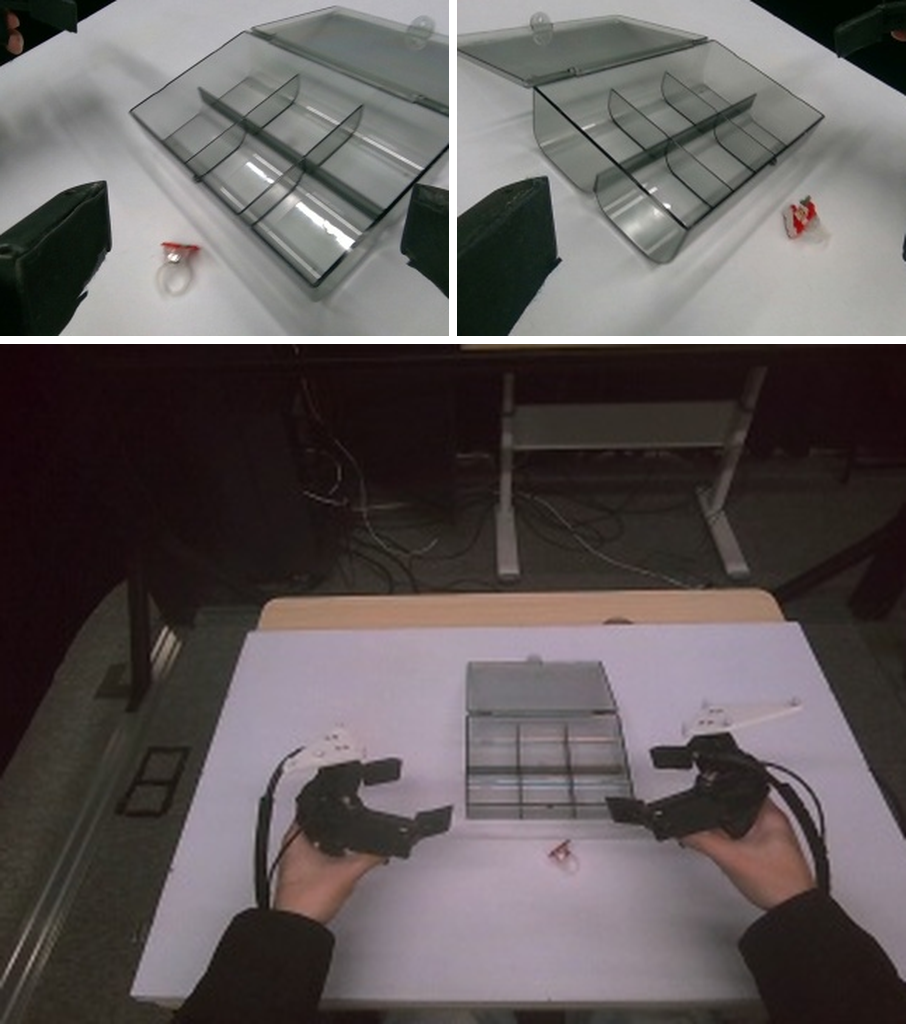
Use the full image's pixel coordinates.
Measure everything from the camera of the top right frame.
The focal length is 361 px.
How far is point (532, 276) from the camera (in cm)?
7.6
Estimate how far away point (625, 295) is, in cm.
18.5
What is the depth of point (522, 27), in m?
0.32
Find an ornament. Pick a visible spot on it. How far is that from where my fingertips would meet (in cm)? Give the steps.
Where the fingertips would meet: pixel (728, 189), depth ≈ 11.4 cm
Ornament: pixel (800, 215), depth ≈ 24.9 cm
Forward = object depth − fingertip depth = 24.9 − 11.4 = 13.5 cm
Right of the fingertips ≈ 6.2 cm
Down from the fingertips ≈ 2.7 cm
Distance = √(forward² + right² + down²) = √(13.5² + 6.2² + 2.7²) = 15.1 cm
